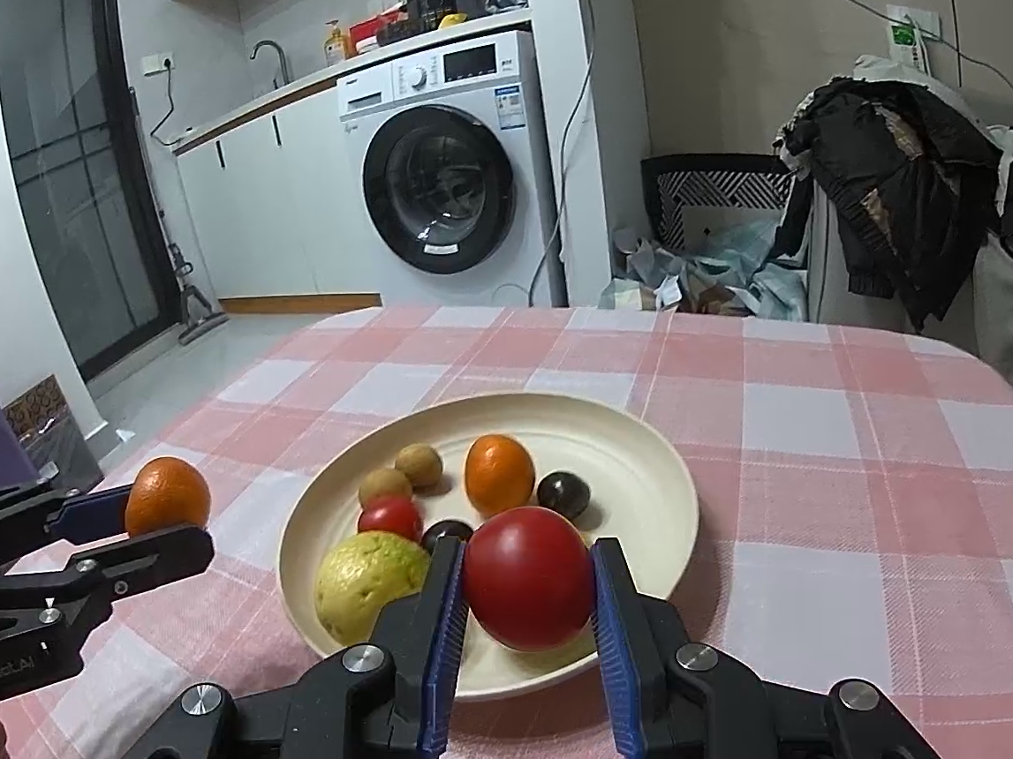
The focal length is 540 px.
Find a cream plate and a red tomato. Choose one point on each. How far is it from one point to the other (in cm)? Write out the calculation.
Cream plate: pixel (635, 473), depth ≈ 27.4 cm
Red tomato: pixel (527, 576), depth ≈ 10.6 cm
Difference across the image ≈ 5.7 cm
Depth difference = 27.4 - 10.6 = 16.8 cm
Distance = √(difference across the image² + depth difference²) = √(5.7² + 16.8²) = 17.7 cm
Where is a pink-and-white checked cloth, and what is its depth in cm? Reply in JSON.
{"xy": [890, 524], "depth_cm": 22.3}
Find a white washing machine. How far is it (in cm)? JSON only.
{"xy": [444, 130], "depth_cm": 125.4}
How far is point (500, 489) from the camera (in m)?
0.251
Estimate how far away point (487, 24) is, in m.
1.097
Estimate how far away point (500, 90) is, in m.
1.155
